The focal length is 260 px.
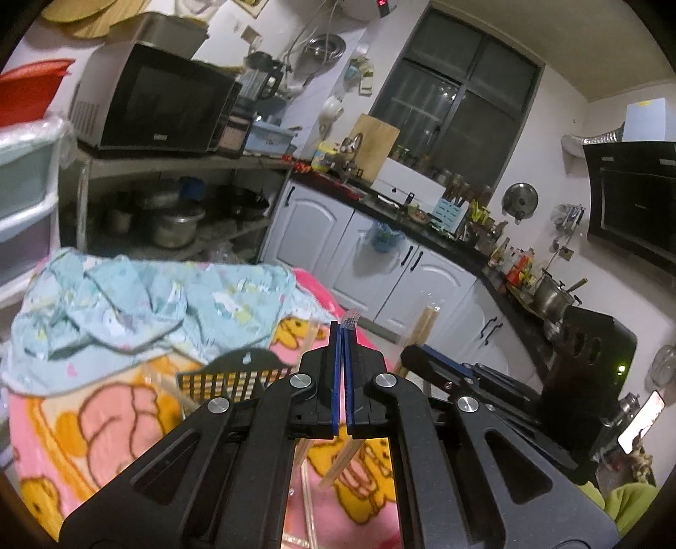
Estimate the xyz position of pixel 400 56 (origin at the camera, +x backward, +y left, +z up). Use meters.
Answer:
(-1.505, -0.496, 1.670)

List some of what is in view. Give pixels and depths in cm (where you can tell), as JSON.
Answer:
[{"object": "basket", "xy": [237, 376], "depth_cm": 28.5}, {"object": "blanket", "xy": [106, 422]}]

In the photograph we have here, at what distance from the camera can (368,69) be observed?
1.506 m

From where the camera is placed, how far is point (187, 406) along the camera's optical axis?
0.217m

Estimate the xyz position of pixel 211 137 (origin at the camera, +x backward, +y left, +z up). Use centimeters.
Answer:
(-68.0, 39.8, 41.7)

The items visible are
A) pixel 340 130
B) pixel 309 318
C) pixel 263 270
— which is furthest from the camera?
pixel 340 130

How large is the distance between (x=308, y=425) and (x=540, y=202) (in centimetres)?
223.4

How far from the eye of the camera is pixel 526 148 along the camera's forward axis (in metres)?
1.477

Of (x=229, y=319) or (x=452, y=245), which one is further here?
(x=452, y=245)

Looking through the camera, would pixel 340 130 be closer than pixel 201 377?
No

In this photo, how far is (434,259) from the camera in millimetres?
1399

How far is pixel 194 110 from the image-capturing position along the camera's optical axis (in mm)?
547

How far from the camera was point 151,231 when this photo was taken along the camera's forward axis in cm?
74.3

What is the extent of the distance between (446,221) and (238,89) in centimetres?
162.1

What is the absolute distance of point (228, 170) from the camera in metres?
1.402

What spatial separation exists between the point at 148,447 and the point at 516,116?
2.607 metres

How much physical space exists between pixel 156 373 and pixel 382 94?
216.2cm

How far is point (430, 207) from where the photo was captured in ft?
5.954
